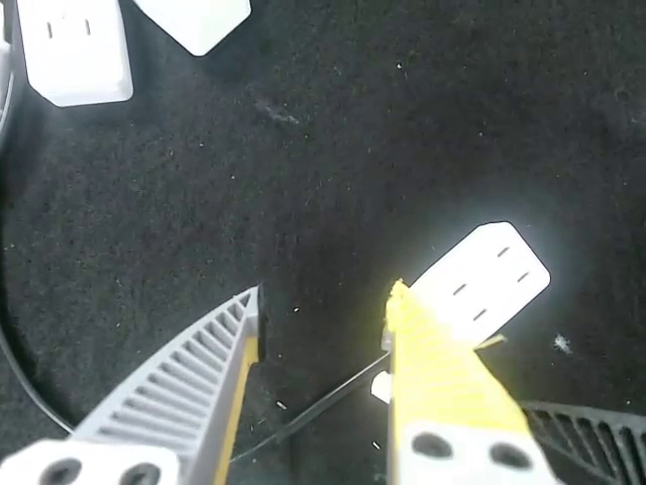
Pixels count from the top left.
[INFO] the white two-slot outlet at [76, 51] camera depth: 16.2cm
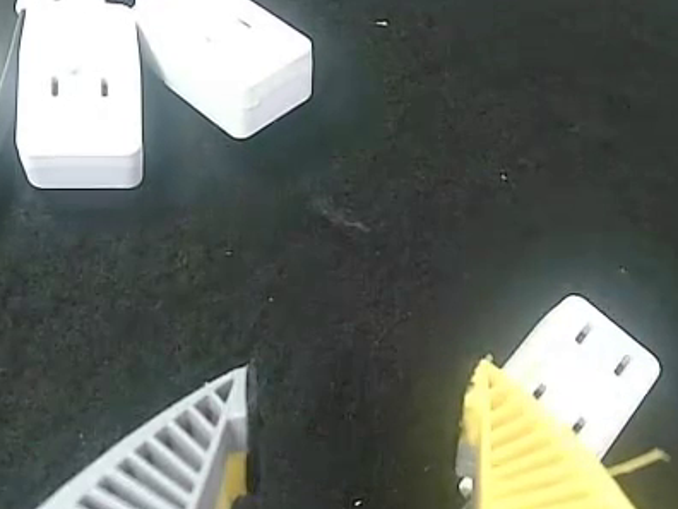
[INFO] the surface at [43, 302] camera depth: 19.8cm
